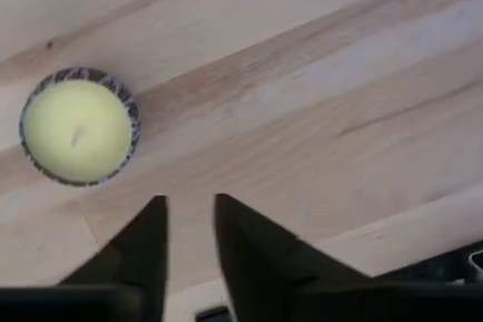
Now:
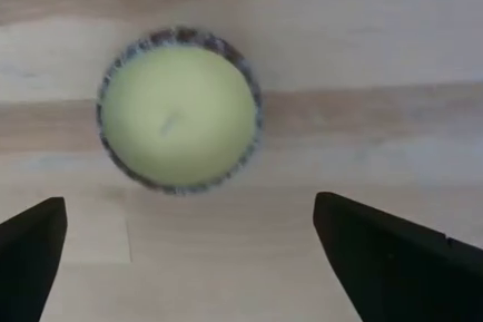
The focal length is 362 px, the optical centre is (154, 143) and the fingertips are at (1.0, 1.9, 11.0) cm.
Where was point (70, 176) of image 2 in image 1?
[34, 204]
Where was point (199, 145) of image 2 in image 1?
[103, 144]
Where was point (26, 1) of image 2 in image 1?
out of view
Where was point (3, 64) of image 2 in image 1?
out of view
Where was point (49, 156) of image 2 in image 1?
[12, 195]
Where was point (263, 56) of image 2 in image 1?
[132, 67]
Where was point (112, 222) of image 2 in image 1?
[78, 227]
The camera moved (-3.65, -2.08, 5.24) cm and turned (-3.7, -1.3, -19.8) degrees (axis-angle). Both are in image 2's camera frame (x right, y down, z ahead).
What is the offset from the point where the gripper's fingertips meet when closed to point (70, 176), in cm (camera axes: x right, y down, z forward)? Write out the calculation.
Match in image 1: (34, 204)
Lens distortion: small
Without the rotation = (34, 204) rotated by (3.7, 1.3, 19.8) degrees = (34, 138)
Shift in y = 138 - 176 = -38 px
Pixels from centre = 138 - 143 = -5 px
Depth = (focal length * move down - pixels from centre * move ahead) / shift = (362 * (-2.08) - (-5) * 5.24) / (-38) = (-752.96 - (-26.2)) / (-38) = -726.76 / (-38) = 19.1 cm
Right of the camera = (x - centre x) * depth / focal length = (70 - 154) * 19.1 / 362 = -4.4 cm
Down from the camera = (y - centre y) * depth / focal length = (176 - 143) * 19.1 / 362 = 1.7 cm
From the fingertips = (right, down, depth) - fingertips = (-4.4, 1.7, 19.1) - (1.0, 1.9, 11.0) = (-5.4, -0.2, 8.1) cm
Is that point where the fingertips would close? no
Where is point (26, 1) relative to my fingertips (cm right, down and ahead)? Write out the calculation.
Match in image 1: out of view, so can't triangulate
Depth by eye ≈ 15.9 cm
Right of the camera = (x - centre x) * depth / focal length = (26 - 154) * 15.9 / 362 = -5.6 cm
Down from the camera = (y - centre y) * depth / focal length = (1 - 143) * 15.9 / 362 = -6.2 cm
From the fingertips = (right, down, depth) - fingertips = (-5.6, -6.2, 15.9) - (1.0, 1.9, 11.0) = (-6.6, -8.1, 4.9) cm
Is that point where the fingertips would close? no
